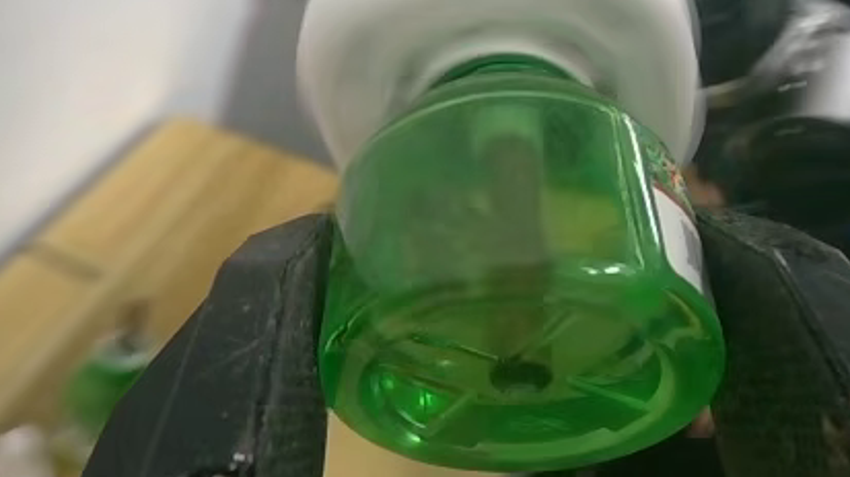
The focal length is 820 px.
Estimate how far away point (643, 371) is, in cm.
8.2
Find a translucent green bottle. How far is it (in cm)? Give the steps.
Pixel: (519, 323)
Endpoints: (332, 265), (700, 265)
Apparent size = 700 - 332 = 368 px
Actual size ≈ 3.7 cm
Depth = focal length · actual size / apparent size = 820 · 3.7 / 368 = 8.2 cm
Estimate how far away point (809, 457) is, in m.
0.067
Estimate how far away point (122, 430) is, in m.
0.063
